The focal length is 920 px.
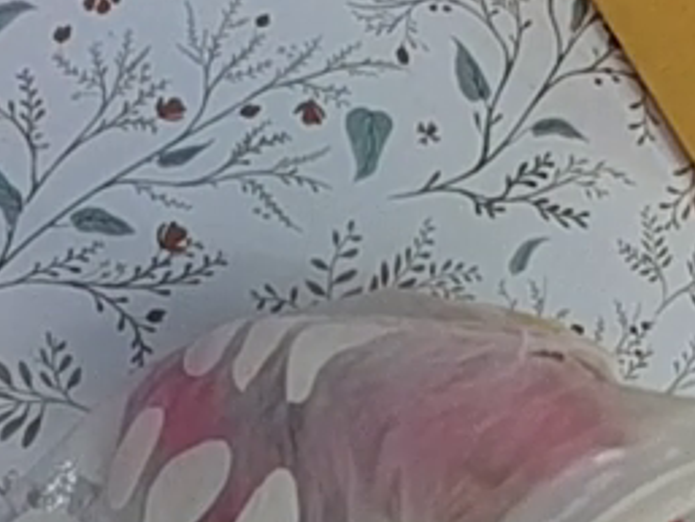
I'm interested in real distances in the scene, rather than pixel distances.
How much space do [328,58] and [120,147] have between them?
9.6cm

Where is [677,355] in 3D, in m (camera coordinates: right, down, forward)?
(0.139, 0.040, 0.371)

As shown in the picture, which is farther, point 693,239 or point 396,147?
point 693,239

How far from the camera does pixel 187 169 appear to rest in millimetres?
343

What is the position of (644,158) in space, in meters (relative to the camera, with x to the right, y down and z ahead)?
(0.135, -0.047, 0.404)

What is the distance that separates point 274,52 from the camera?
0.371 m

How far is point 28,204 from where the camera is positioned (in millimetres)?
322

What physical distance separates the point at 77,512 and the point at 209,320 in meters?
0.082

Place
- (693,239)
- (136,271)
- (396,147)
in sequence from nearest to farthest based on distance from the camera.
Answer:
(136,271), (396,147), (693,239)

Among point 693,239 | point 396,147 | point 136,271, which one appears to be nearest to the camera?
point 136,271

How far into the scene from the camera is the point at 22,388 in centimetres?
29.8

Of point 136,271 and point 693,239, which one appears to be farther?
point 693,239

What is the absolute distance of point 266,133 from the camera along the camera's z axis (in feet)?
1.170

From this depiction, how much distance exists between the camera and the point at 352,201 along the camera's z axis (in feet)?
1.170

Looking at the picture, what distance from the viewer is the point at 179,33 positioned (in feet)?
1.191

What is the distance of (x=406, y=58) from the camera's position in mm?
388

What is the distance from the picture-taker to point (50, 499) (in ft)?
0.944

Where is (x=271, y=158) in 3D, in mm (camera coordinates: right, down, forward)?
(-29, -40, 354)

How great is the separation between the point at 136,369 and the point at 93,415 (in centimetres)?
2.2

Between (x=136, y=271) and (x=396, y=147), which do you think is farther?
(x=396, y=147)

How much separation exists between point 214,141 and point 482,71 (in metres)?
0.125

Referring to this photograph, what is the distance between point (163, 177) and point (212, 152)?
0.071 feet
